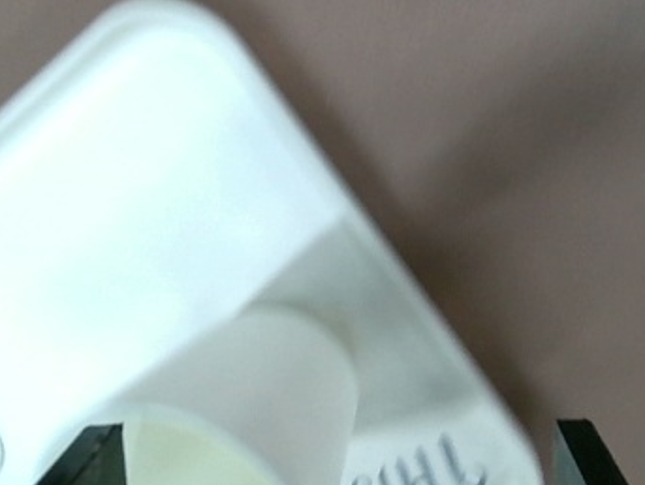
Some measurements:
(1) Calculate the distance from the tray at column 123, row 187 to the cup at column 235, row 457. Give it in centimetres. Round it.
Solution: About 11 centimetres apart.
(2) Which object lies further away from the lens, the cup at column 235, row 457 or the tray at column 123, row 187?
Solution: The tray sits farther back.
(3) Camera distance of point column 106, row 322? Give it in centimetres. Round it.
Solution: Looks like 28 centimetres.
